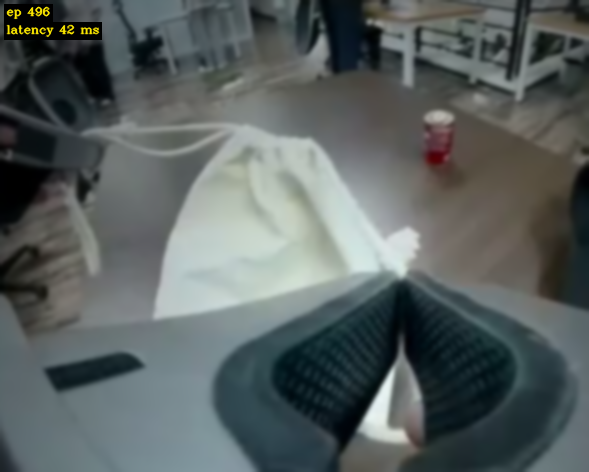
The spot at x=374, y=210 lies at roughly 1.4 feet from the camera.
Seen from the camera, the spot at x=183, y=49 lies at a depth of 14.0 feet.
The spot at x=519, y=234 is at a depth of 1.1 feet.
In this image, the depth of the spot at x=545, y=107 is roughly 5.3 feet.
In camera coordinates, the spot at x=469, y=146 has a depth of 1.5 feet.
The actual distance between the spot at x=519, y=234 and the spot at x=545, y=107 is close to 7.6 feet.
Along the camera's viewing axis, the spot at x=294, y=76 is 9.4 feet out.
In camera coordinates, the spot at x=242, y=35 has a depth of 15.1 feet.
